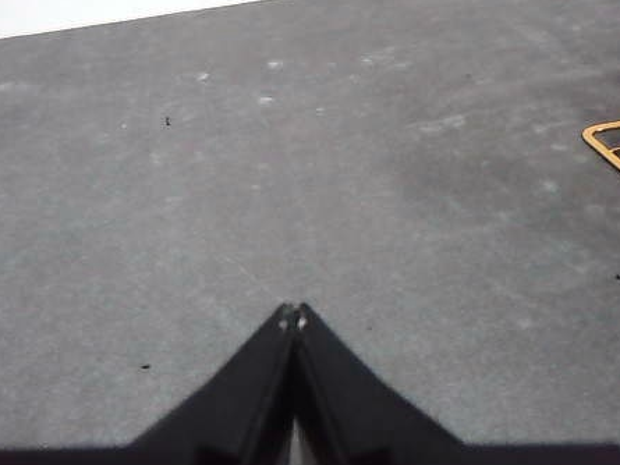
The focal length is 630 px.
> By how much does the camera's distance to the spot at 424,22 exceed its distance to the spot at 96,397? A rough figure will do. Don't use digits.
Thirty centimetres.
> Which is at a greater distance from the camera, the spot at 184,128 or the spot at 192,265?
The spot at 184,128.
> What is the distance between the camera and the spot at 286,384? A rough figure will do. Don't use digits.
Eleven centimetres.
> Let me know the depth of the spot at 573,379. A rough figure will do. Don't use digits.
Twenty-five centimetres.
